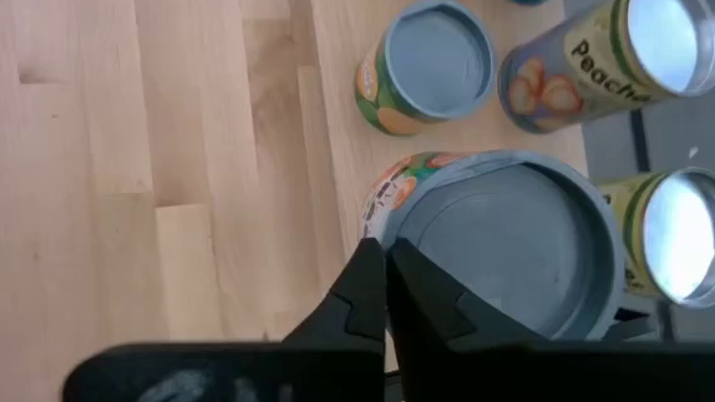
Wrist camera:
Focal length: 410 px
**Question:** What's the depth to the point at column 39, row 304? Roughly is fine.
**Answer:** About 32 cm

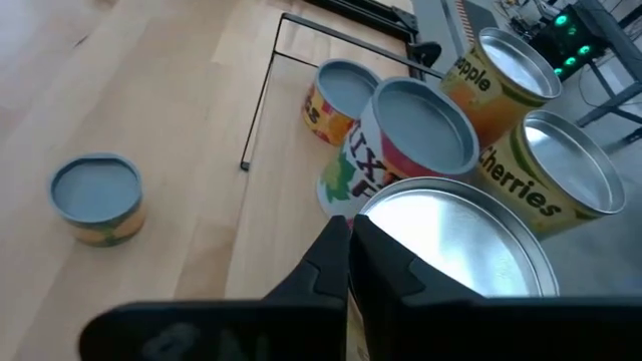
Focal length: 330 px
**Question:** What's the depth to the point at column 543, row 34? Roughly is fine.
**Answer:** About 308 cm

